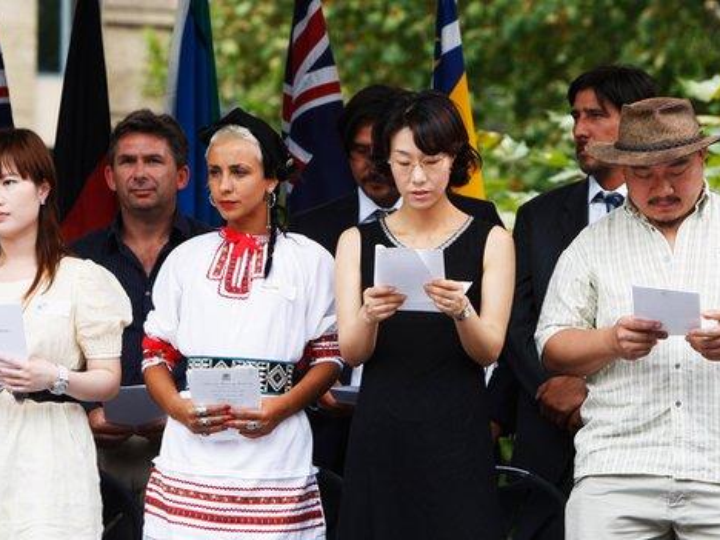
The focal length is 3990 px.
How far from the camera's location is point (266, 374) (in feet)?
42.6

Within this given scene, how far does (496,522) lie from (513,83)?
2021cm

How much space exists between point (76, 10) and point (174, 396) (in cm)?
501

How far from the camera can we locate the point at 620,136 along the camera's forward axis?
1296 centimetres

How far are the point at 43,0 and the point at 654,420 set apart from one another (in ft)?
87.6

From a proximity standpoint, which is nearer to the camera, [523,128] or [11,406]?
[11,406]

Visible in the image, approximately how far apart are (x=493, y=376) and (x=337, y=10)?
18.3 metres

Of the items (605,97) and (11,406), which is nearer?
(11,406)

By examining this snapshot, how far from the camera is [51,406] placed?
12878 millimetres

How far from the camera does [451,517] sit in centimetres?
1254

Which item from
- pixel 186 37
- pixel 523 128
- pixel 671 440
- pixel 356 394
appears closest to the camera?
pixel 671 440

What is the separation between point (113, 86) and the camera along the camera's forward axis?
39.1m

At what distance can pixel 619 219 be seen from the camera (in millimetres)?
12883

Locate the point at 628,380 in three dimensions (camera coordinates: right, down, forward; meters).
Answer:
(0.84, 0.35, 12.45)

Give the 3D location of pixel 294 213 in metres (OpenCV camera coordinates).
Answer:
(-0.29, -0.25, 17.77)

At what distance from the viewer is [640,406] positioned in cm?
1236

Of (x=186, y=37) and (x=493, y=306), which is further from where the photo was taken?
(x=186, y=37)

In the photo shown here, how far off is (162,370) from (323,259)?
0.70 m

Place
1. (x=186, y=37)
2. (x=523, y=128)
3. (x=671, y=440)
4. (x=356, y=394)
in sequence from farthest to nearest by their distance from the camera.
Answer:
(x=523, y=128) → (x=186, y=37) → (x=356, y=394) → (x=671, y=440)

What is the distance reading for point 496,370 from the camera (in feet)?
51.1

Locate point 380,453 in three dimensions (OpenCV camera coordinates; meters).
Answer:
(0.07, 0.58, 12.64)

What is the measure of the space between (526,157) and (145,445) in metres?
8.86

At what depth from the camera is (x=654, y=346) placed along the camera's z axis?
40.6 ft
